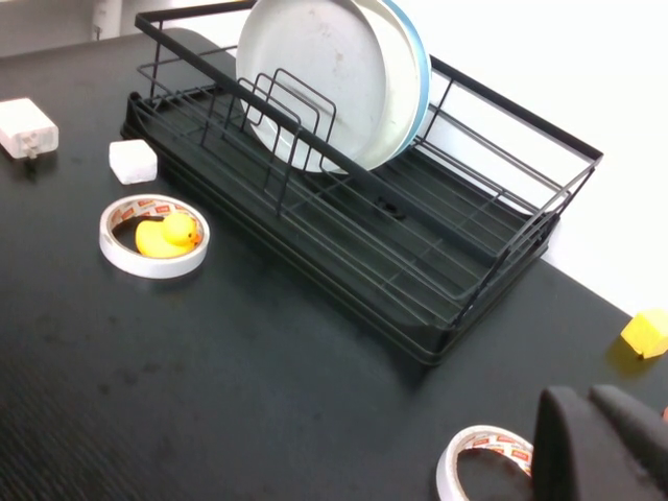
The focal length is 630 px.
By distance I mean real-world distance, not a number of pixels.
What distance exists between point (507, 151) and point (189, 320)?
1.495 ft

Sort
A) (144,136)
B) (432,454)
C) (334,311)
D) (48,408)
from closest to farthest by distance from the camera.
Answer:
(48,408) → (432,454) → (334,311) → (144,136)

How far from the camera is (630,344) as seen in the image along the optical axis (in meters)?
0.667

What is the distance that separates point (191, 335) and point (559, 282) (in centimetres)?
42.7

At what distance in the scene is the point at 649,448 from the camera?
0.307 feet

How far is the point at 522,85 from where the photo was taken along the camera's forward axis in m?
0.717

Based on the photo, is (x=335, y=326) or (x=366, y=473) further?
(x=335, y=326)

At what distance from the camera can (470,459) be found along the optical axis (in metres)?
0.491

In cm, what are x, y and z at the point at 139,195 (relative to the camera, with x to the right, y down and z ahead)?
(-17.6, -6.3, 58.0)

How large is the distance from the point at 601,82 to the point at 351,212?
29.3 centimetres

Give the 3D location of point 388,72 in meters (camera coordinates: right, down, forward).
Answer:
(0.057, -0.192, 0.637)

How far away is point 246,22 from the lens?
65.7cm

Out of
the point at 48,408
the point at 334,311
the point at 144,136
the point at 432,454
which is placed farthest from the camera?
the point at 144,136

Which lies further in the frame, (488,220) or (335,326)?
(488,220)

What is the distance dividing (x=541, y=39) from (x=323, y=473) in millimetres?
513

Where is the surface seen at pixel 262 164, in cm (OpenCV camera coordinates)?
(-7.6, -10.9, 69.2)

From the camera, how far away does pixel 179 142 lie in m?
0.671

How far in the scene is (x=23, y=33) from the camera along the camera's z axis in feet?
3.192

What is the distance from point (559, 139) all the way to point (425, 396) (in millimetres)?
360

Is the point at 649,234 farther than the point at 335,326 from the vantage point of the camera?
Yes

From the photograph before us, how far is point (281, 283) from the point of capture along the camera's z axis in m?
0.574

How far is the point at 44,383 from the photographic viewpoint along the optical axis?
431 millimetres

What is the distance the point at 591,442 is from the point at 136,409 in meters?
0.391
